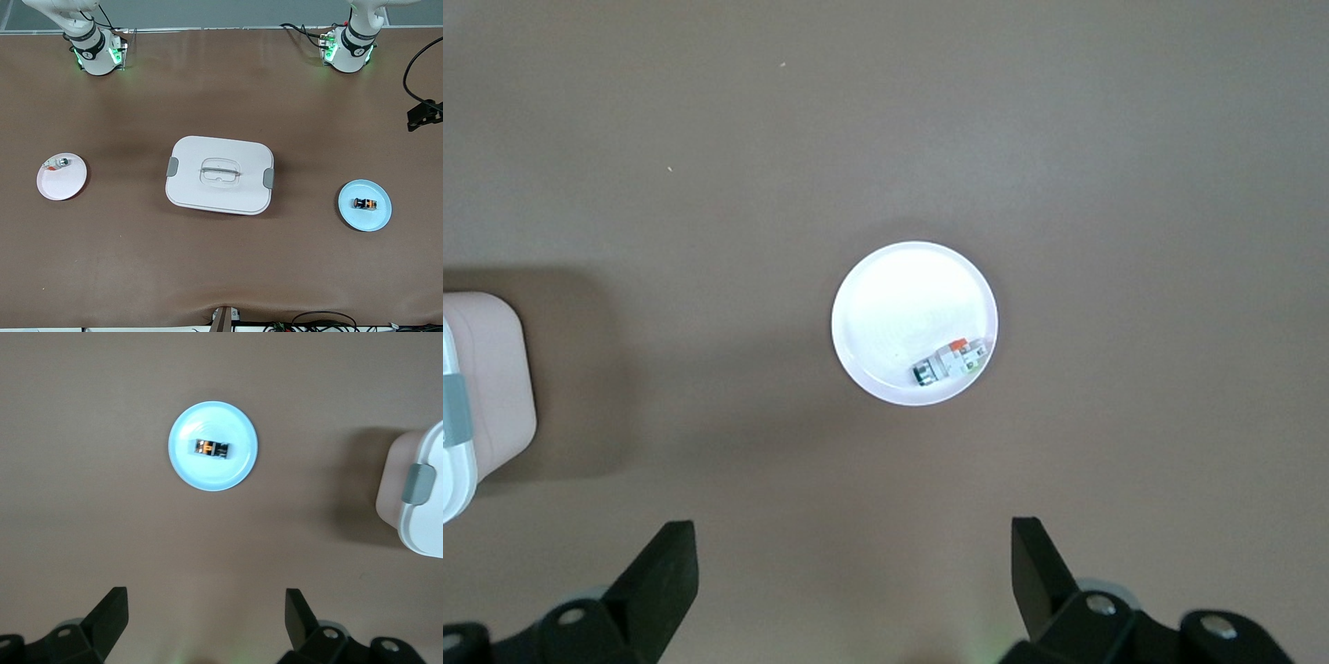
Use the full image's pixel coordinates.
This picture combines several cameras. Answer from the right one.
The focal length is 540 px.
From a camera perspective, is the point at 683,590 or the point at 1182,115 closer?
the point at 683,590

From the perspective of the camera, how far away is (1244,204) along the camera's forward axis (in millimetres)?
582

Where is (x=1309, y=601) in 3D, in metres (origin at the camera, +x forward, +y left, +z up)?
(0.660, -0.520, -0.331)

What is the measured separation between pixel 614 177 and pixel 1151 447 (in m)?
0.69

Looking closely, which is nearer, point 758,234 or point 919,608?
point 758,234

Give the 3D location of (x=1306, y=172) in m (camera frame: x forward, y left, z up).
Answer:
(0.575, -0.452, 0.176)

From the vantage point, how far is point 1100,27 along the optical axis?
55.4 centimetres

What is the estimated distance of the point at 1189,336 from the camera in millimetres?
607

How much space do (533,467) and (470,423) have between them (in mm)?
184

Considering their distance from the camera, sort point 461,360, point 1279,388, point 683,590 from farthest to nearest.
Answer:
point 1279,388, point 461,360, point 683,590

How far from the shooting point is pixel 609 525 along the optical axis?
657 mm

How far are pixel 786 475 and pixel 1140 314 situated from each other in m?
0.45

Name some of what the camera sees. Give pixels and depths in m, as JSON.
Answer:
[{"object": "white plate", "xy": [886, 311], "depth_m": 0.604}]

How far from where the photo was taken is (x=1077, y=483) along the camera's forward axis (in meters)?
0.64

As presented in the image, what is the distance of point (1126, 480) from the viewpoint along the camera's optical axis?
2.090 feet

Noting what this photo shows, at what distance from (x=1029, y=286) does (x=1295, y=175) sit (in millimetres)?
308

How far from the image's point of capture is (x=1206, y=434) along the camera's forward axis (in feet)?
2.06

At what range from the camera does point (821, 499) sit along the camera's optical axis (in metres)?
0.65
